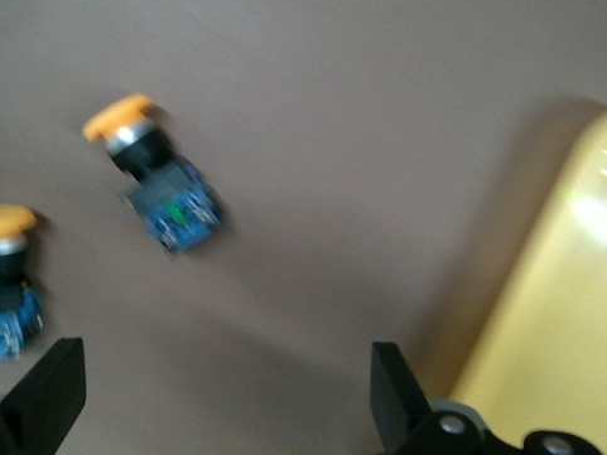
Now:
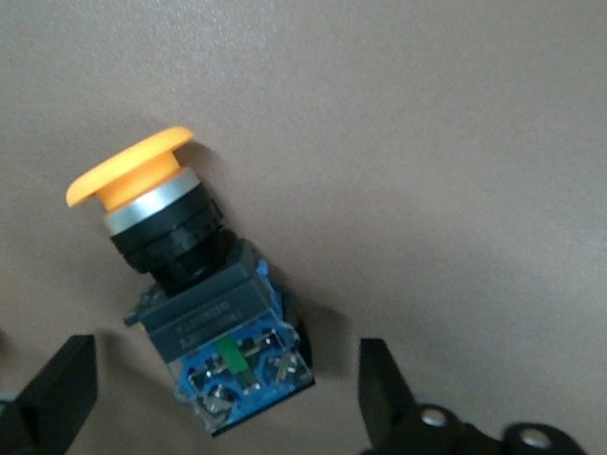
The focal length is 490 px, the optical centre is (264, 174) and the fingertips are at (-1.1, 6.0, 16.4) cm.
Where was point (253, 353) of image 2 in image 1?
[185, 210]
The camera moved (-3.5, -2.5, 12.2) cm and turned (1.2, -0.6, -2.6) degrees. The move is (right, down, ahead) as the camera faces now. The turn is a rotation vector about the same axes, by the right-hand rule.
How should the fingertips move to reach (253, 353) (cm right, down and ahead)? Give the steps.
Match in image 1: (185, 210)
Lens distortion: small
Corrected for the turn = (185, 210) rotated by (-1.2, 0.6, 2.6) degrees = (188, 217)
Parallax in y = 217 - 353 = -136 px
Pixels from centre = 217 - 174 = 43 px
Depth = (focal length · move down - pixels from centre · move ahead) / parallax = (490 · (-2.5) - 43 · 12.2) / (-136) = (-1225 - 524.6) / (-136) = -1749.6 / (-136) = 12.9 cm
Right of the camera = (x - centre x) · depth / focal length = (253 - 264) · 12.9 / 490 = -0.3 cm
Down from the camera = (y - centre y) · depth / focal length = (353 - 174) · 12.9 / 490 = 4.7 cm
From the fingertips = (right, down, depth) - fingertips = (-0.3, 4.7, 12.9) - (-1.1, 6.0, 16.4) = (0.8, -1.3, -3.5) cm
Would closing now pinch that exact spot? maybe
